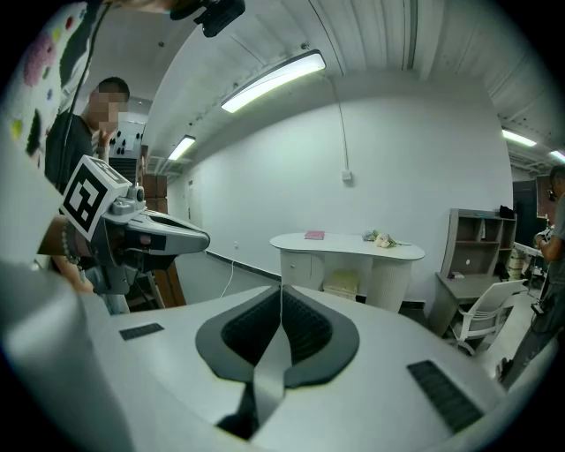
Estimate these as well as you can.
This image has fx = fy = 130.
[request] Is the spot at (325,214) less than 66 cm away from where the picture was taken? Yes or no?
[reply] No
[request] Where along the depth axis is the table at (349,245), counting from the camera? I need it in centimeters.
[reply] I'd say 91.8 cm.
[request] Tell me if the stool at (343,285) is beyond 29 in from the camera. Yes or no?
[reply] Yes
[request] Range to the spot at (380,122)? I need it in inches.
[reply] I'd estimate 37.0 in.
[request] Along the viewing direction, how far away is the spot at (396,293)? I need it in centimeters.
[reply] Somewhere near 70.2 cm.
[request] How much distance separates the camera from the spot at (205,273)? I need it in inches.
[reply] That's 78.3 in.
